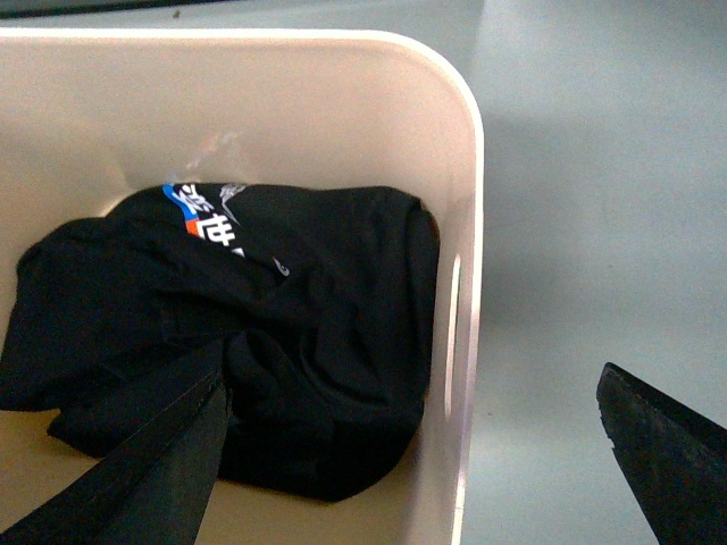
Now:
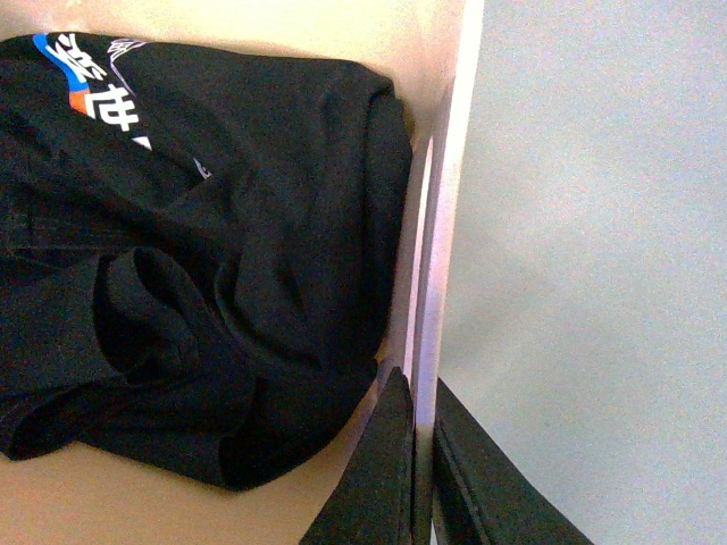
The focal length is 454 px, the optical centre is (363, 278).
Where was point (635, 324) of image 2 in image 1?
[662, 337]
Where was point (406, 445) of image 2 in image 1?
on the gripper
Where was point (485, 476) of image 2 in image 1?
on the gripper
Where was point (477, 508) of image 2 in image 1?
on the gripper
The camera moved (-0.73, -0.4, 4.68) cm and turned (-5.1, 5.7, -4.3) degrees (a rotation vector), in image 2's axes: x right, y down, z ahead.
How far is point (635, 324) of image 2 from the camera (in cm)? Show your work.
Same point in image 1: (662, 337)
Lens distortion: small
With the camera's turn undone = (662, 337) rotated by (5.1, -5.7, 4.3) degrees = (595, 313)
Shift in x = 595 - 635 = -40 px
Pixels from centre = 595 - 363 = 232 px
Depth = (focal length · move right - pixels from centre · move ahead) / shift = (454 · (-0.73) - 232 · 4.68) / (-40) = (-331.42 - 1085.76) / (-40) = -1417.18 / (-40) = 35.4 cm
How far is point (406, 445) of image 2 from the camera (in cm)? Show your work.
Same point in image 1: it moves with the camera, so can't triangulate
Depth ≈ 7.5 cm
